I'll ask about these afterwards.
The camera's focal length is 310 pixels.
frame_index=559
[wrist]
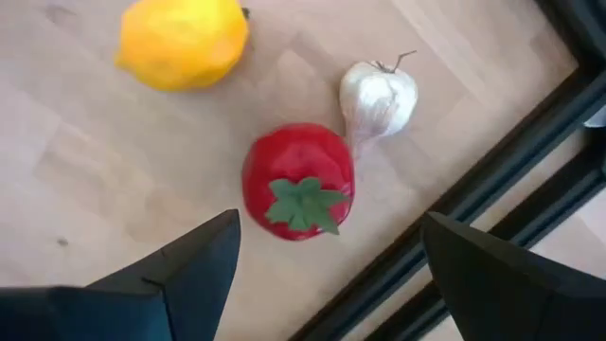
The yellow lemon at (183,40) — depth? about 0.140 m
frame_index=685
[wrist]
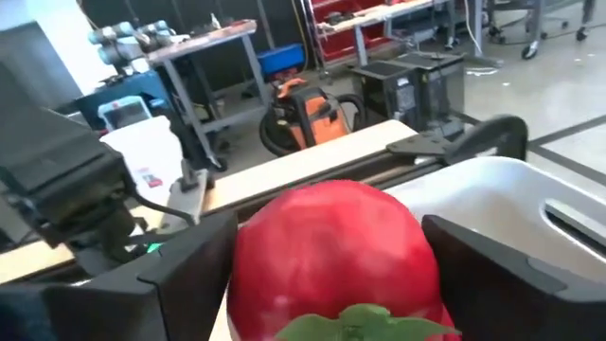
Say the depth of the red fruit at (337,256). about 0.079 m
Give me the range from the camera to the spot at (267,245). about 0.085 m
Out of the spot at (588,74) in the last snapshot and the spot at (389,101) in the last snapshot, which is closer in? the spot at (389,101) in the last snapshot
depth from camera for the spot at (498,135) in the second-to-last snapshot about 0.214 m
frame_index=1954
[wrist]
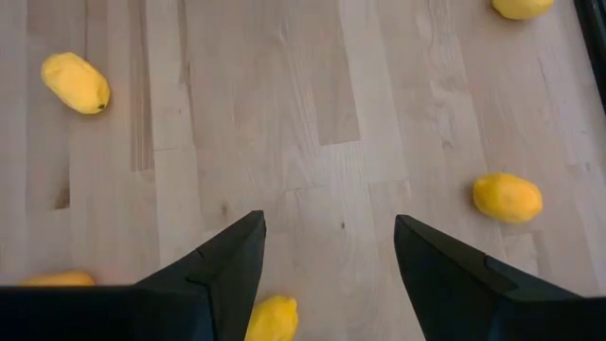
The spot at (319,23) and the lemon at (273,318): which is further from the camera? the spot at (319,23)
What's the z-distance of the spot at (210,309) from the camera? about 0.058 m
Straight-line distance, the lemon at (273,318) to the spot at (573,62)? about 0.459 m
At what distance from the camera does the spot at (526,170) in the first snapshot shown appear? about 0.203 m
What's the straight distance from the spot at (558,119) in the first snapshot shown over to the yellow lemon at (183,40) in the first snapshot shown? about 0.225 m
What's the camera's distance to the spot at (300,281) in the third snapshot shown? about 0.324 m
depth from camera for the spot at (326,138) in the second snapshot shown about 1.787 m
